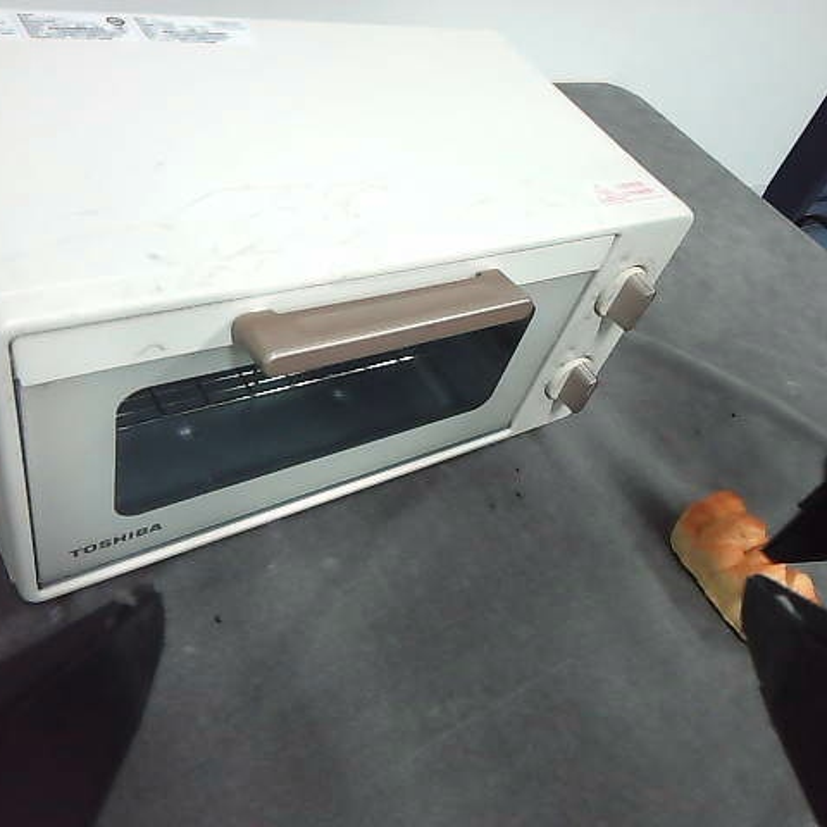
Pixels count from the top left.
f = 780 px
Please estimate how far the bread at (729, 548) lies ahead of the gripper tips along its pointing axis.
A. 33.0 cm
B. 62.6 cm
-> A
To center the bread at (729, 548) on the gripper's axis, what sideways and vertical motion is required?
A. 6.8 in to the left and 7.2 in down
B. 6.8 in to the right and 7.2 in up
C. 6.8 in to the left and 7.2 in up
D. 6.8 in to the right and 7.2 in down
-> D
